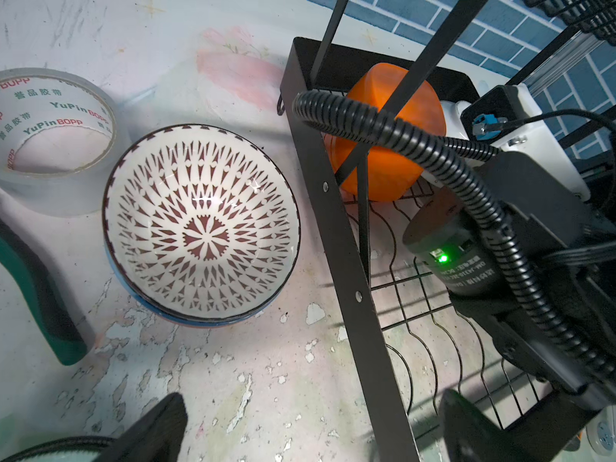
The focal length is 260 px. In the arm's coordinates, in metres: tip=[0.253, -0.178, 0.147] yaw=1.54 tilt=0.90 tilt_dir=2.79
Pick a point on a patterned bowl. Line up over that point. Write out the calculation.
Patterned bowl: pixel (200, 212)
Going straight down, the gripper lands at: (243, 380)
Error right in the image ~ -0.050 m
Error up in the image ~ 0.112 m
Image right, in the arm's axes = (cos(yaw), sin(yaw)) = (cos(1.54), sin(1.54)) = (0.031, 1.000)
Image up, in the arm's axes = (-sin(yaw), cos(yaw)) = (-1.000, 0.031)
Move = error right * image right + error up * image up = -0.050 * (0.031, 1.000) + 0.112 * (-1.000, 0.031) = (-0.114, -0.047) m
New position = tip + move = (0.253, -0.178) + (-0.114, -0.047) = (0.139, -0.225) m
Length of the move = sqrt((-0.114)**2 + (-0.047)**2) = 0.123 m
Lined up before moving (within 0.02 m)? 0.123 >= 0.02, so no
